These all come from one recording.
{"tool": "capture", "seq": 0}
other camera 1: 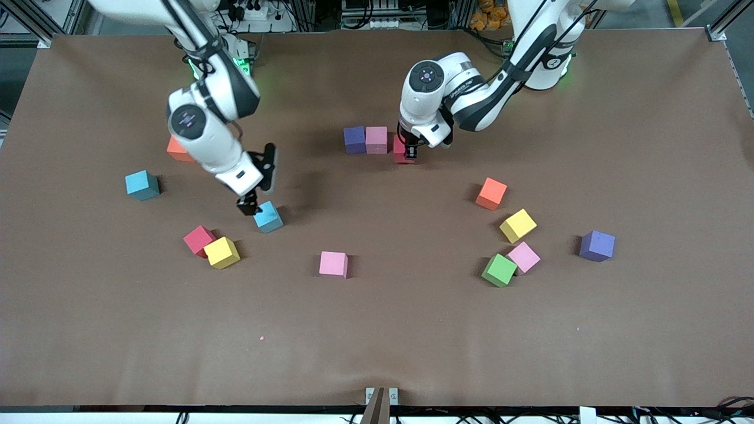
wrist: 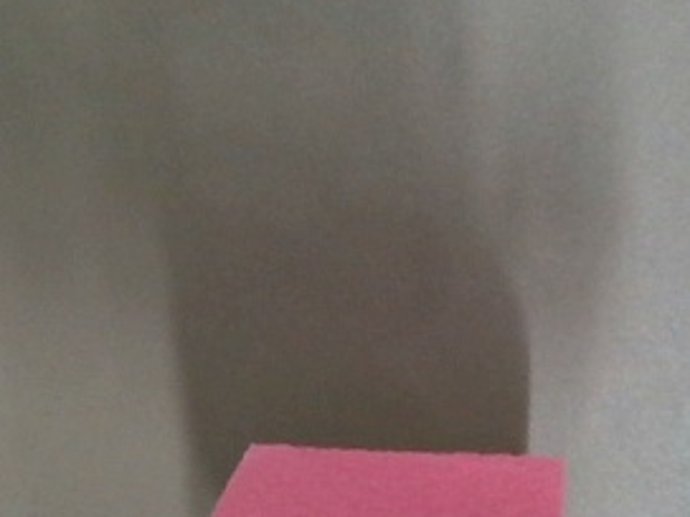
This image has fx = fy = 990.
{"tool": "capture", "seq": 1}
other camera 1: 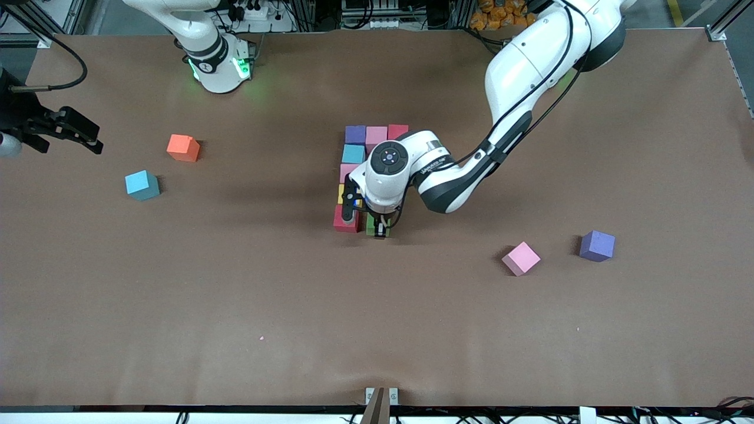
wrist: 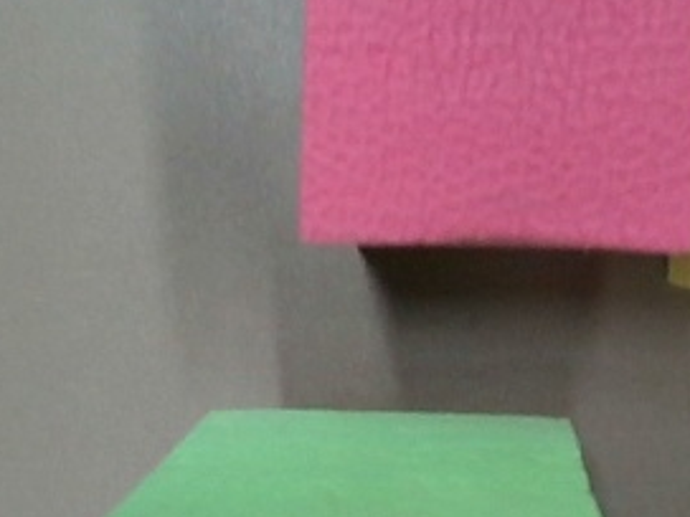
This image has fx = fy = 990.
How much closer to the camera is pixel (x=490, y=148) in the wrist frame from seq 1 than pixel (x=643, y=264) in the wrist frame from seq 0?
0.045 m.
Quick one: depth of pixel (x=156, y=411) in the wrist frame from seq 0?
0.219 m.
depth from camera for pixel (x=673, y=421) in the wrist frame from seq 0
0.195 m.
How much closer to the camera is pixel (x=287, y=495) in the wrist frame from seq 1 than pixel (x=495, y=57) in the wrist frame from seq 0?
0.071 m.
